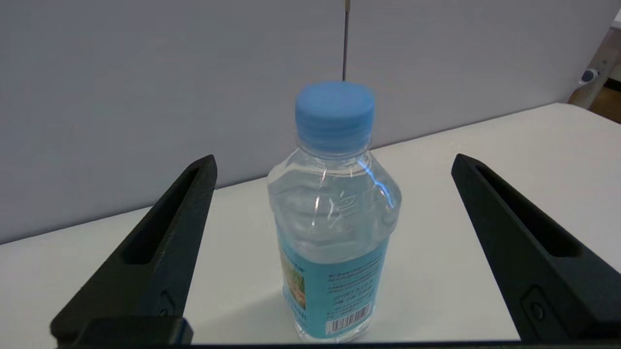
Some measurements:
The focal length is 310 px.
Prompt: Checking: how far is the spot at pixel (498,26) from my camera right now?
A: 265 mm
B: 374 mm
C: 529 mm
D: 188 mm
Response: B: 374 mm

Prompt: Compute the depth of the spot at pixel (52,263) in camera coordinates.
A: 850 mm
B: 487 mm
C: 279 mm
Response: C: 279 mm

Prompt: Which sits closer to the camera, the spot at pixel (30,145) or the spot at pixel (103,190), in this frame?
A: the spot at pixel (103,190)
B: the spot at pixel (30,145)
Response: B: the spot at pixel (30,145)

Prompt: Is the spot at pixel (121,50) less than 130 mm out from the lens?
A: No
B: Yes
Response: A: No

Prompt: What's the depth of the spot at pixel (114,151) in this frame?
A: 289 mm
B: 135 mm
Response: A: 289 mm

